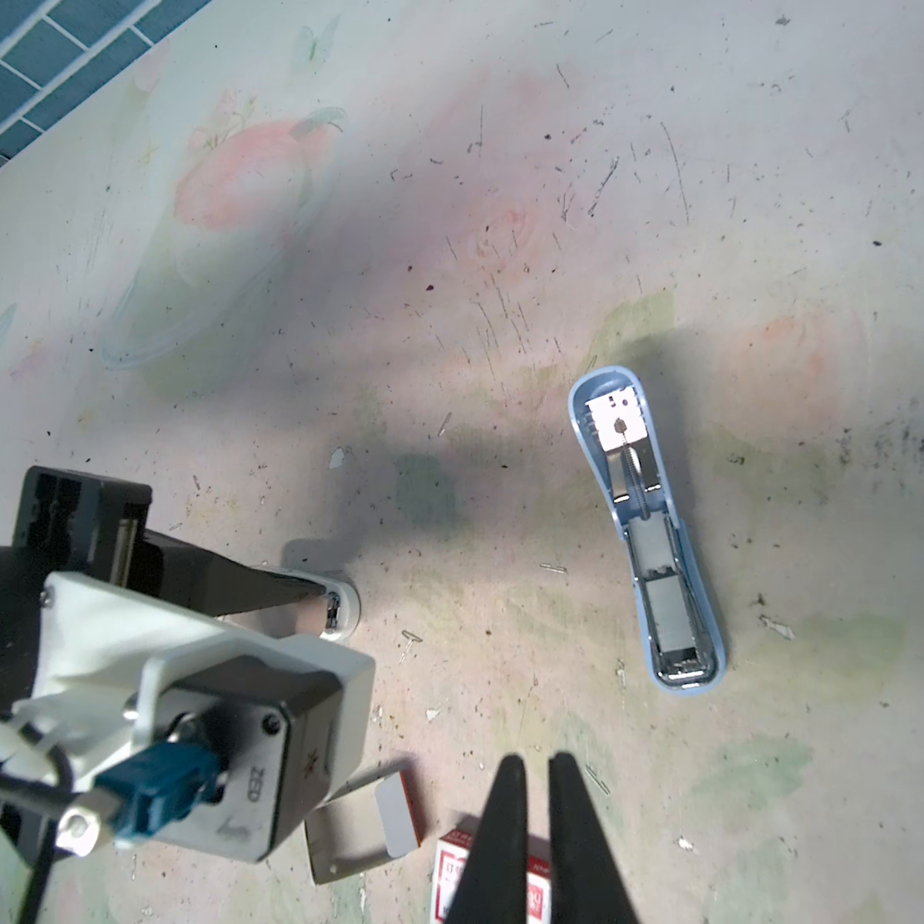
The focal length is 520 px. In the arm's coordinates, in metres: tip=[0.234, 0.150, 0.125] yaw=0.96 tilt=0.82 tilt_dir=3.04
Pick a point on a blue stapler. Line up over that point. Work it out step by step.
Blue stapler: at (606, 406)
Spot straight below the gripper: (665, 695)
Error right in the image ≈ -0.008 m
Error up in the image ≈ 0.095 m
Image right, in the arm's axes = (cos(yaw), sin(yaw)) = (cos(0.96), sin(0.96)) = (0.574, 0.819)
Image up, in the arm's axes = (-sin(yaw), cos(yaw)) = (-0.819, 0.574)
Move = error right * image right + error up * image up = -0.008 * (0.574, 0.819) + 0.095 * (-0.819, 0.574) = (-0.082, 0.048) m
New position = tip + move = (0.234, 0.150) + (-0.082, 0.048) = (0.152, 0.198) m
Length of the move = sqrt((-0.082)^2 + 0.048^2) = 0.095 m
Lined up before moving (within 0.02 m)? 0.095 >= 0.02, so no
